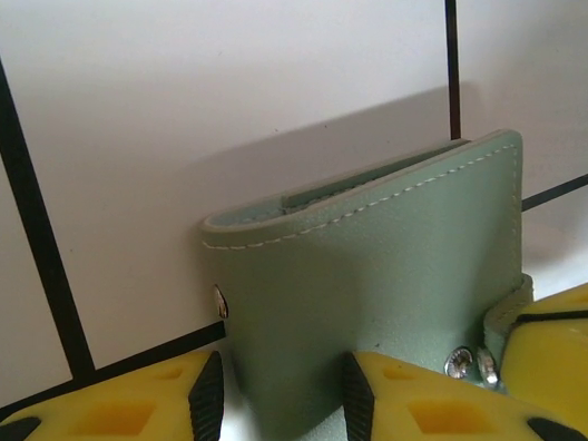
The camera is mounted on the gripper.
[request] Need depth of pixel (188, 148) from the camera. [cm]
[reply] 8.1 centimeters
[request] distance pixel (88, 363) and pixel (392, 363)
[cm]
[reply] 5.6 centimeters
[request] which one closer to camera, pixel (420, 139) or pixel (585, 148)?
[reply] pixel (420, 139)
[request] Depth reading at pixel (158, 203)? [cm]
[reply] 8.0 centimeters
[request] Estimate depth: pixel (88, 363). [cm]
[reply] 7.9 centimeters
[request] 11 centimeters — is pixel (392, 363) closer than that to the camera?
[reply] yes
